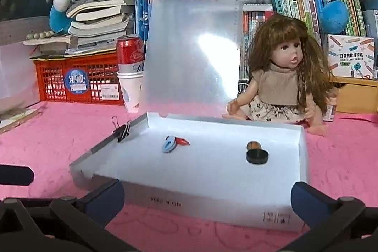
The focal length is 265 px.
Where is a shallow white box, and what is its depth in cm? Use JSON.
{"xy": [295, 165], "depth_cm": 38.0}
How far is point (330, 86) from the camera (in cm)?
52.9
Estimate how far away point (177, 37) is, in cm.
60.5
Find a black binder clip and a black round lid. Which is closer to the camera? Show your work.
Black binder clip: pixel (123, 132), depth ≈ 44.0 cm
Black round lid: pixel (258, 157), depth ≈ 39.0 cm
Depths: 39.0 < 44.0
Closer: black round lid
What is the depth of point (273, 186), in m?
0.333
